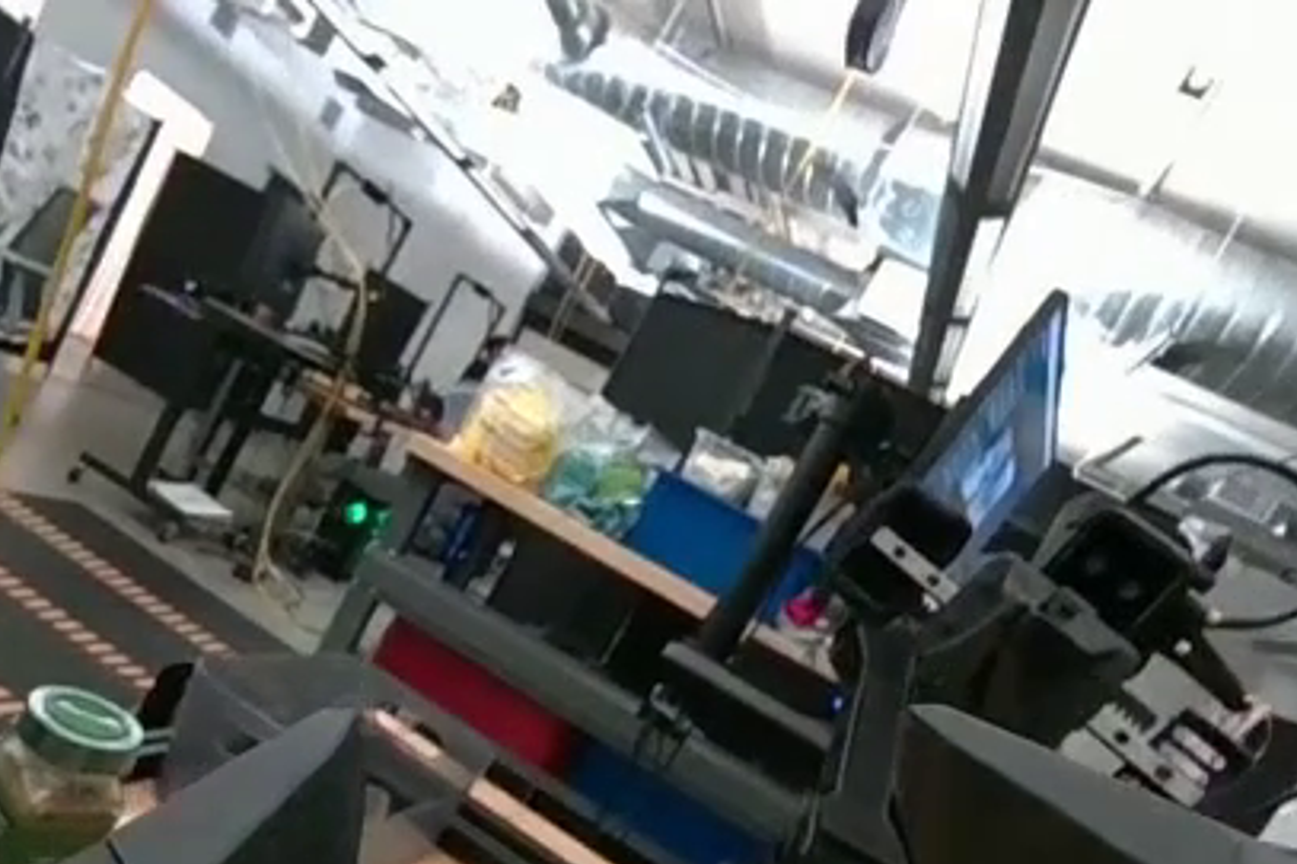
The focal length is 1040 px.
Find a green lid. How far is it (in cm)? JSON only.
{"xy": [78, 728], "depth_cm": 37.9}
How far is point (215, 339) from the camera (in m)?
4.794
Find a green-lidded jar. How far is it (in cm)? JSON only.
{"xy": [43, 808], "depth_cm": 37.4}
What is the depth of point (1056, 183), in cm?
366.8
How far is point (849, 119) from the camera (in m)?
4.119
